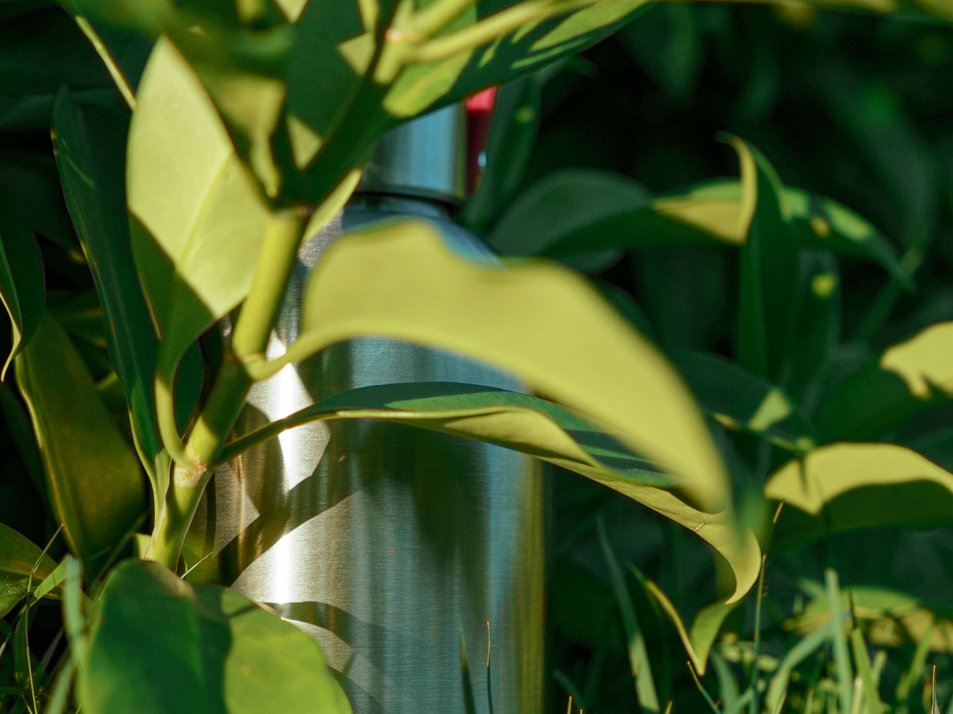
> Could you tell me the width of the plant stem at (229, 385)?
6 mm
